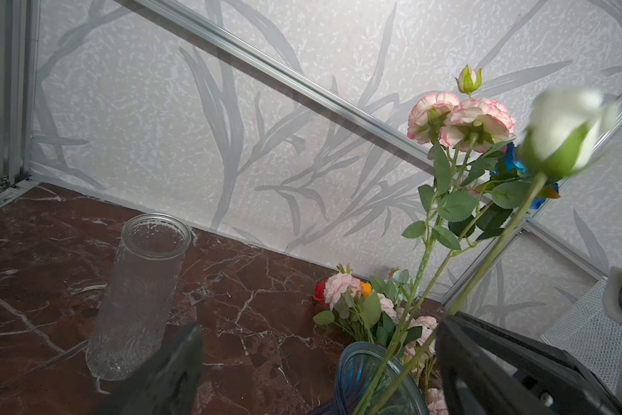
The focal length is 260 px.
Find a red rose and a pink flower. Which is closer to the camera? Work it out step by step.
Red rose: at (318, 296), depth ~ 60.0 cm
Pink flower: at (338, 282), depth ~ 54.5 cm
Compare the depths: 54.5 < 60.0
Closer to the camera: pink flower
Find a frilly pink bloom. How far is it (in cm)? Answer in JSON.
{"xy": [440, 101], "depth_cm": 34.7}
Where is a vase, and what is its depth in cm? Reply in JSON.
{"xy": [362, 357], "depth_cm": 26.9}
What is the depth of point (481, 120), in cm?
28.9
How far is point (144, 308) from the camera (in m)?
0.292
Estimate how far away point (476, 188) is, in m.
0.273
